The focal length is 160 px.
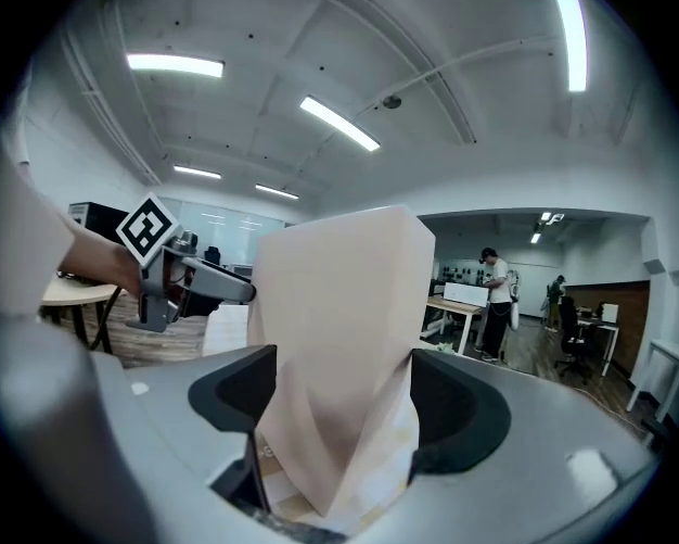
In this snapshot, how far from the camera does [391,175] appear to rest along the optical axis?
10.247ft

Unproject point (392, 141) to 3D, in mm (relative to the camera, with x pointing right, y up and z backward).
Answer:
(1017, 2528, -2587)

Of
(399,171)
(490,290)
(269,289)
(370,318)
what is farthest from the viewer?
(399,171)

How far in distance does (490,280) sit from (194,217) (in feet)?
21.870

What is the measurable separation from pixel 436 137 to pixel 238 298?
3620mm

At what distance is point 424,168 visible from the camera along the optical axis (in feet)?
8.226

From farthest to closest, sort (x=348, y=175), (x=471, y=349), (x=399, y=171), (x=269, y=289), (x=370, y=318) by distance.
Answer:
(x=348, y=175), (x=399, y=171), (x=471, y=349), (x=269, y=289), (x=370, y=318)

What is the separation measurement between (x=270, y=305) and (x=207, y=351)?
1.331 ft

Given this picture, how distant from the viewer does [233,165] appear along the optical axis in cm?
372.3

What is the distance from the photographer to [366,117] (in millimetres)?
2122

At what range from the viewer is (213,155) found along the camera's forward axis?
3.171m

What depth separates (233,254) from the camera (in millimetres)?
4545

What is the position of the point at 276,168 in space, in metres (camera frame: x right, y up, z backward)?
(-1.783, 2.875, -3.960)

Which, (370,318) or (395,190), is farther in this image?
(395,190)

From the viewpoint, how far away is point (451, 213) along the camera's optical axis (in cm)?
221.8

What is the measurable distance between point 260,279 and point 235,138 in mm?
4704

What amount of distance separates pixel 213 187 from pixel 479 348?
7.288 metres

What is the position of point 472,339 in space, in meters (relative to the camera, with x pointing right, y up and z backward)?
(2.426, -1.247, -2.391)

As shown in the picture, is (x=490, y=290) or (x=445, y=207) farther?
(x=445, y=207)

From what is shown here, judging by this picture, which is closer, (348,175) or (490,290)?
(490,290)

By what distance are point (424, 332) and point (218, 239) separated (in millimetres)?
5693

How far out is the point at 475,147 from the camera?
5.705ft

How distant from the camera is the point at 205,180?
11.882 feet
